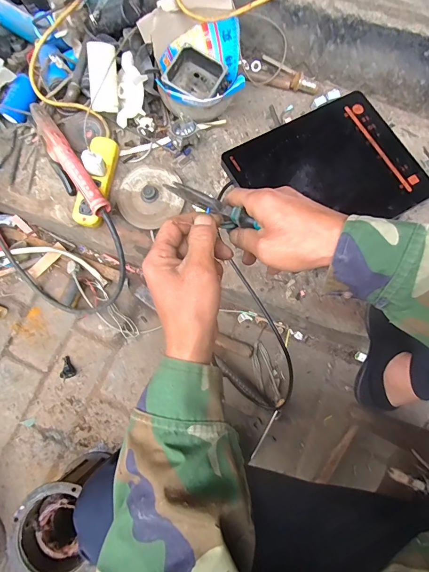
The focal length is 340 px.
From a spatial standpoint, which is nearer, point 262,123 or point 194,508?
point 194,508

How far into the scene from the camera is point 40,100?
2.417 feet

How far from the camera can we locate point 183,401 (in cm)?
27.6

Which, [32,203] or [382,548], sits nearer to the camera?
[382,548]

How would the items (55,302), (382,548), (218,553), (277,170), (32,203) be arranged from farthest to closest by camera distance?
(55,302), (32,203), (277,170), (382,548), (218,553)

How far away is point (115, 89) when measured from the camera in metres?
0.714

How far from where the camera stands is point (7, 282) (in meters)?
0.872

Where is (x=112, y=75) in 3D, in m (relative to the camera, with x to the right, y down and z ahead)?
(-0.214, -0.440, 0.703)

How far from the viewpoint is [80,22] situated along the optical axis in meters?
0.765

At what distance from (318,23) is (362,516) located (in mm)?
853

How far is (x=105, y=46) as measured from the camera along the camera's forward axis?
0.672 m

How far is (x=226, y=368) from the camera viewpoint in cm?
80.2

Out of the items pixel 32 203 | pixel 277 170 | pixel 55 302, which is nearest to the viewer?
pixel 277 170

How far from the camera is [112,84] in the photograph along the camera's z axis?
0.707m

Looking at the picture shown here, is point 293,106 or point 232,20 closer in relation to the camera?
point 232,20

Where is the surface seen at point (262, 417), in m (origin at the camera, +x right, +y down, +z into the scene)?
(0.114, 0.316, 0.803)

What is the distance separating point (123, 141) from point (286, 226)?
62.0 centimetres

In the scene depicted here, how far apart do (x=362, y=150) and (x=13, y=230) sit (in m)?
0.866

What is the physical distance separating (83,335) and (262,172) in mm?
576

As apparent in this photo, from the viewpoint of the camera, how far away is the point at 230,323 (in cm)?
84.9

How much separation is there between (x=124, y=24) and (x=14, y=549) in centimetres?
101.1

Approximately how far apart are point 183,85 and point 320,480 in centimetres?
91.4

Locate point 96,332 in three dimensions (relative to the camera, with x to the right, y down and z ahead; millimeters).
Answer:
(-298, 117, 846)
